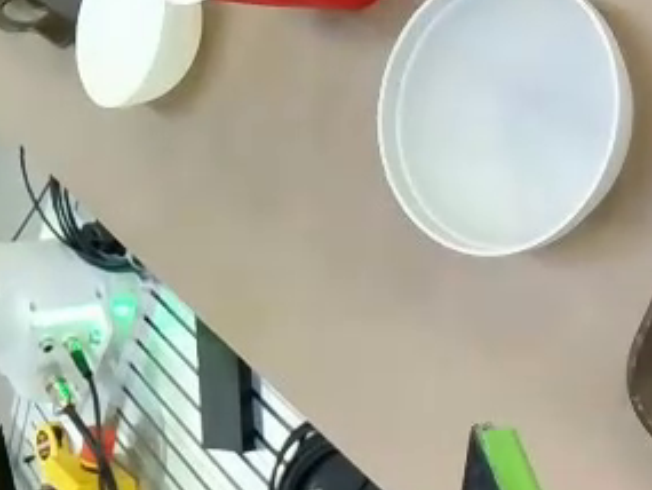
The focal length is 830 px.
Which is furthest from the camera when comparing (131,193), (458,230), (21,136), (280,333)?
(21,136)

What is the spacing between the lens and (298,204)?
46.6cm

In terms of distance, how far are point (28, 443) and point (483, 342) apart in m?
0.83

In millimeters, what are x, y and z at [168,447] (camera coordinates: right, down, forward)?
(-155, 204, 808)

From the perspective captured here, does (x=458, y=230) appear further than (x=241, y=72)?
No

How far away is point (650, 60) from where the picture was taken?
0.32 meters

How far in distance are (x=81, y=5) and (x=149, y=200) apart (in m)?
0.18

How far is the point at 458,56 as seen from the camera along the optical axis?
0.36 metres

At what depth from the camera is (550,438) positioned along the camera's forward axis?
35.0cm

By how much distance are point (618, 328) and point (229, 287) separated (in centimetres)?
25.6

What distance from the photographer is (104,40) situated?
1.781 ft

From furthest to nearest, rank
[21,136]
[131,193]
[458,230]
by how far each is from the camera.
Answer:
1. [21,136]
2. [131,193]
3. [458,230]

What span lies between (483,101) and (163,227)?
274mm

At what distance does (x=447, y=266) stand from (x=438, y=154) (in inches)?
2.27

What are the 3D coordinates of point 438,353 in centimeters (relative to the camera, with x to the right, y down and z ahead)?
(5.4, 5.2, 39.6)

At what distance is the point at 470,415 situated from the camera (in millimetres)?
381

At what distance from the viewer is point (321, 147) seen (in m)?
0.45

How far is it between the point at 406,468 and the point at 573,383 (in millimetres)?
106

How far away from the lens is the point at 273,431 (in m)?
0.70

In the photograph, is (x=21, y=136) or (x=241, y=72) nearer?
(x=241, y=72)

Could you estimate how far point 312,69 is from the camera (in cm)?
45.7

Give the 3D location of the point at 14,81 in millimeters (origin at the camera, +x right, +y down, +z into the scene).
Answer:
(-294, -156, 741)

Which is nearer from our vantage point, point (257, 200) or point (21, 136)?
point (257, 200)
